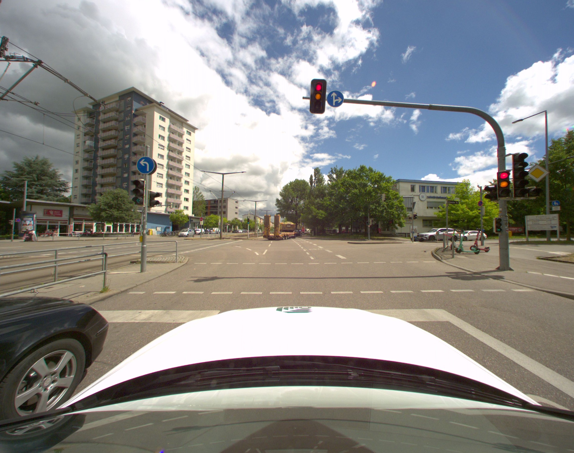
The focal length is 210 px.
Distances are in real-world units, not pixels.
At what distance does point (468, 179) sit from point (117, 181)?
85.8m

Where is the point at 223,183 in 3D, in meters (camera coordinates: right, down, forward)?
(-9.82, -5.99, 31.48)

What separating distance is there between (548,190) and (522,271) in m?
16.5

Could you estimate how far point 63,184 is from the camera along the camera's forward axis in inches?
2345

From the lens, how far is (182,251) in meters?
14.8

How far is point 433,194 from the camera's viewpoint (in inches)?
1593

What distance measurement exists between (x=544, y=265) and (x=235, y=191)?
98.6ft

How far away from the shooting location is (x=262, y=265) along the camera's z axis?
8599 mm

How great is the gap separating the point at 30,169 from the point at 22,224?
34346 millimetres

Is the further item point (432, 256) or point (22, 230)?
point (22, 230)

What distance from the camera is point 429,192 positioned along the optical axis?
133 ft

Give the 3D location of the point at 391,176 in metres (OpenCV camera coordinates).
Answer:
(16.29, -7.74, 34.83)

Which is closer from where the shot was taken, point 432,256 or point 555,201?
point 432,256

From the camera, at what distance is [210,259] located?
1050 cm

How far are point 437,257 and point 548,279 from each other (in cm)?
422

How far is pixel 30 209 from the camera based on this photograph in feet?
125

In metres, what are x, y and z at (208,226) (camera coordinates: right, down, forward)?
(-25.81, 0.35, 67.40)

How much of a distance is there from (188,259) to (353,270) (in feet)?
24.4

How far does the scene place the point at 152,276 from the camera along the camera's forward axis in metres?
6.52

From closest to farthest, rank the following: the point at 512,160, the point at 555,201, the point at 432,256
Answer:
1. the point at 512,160
2. the point at 432,256
3. the point at 555,201

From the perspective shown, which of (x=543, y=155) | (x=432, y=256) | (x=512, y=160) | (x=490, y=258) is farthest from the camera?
(x=543, y=155)

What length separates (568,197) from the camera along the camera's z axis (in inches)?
647

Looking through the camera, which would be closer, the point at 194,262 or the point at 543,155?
the point at 194,262
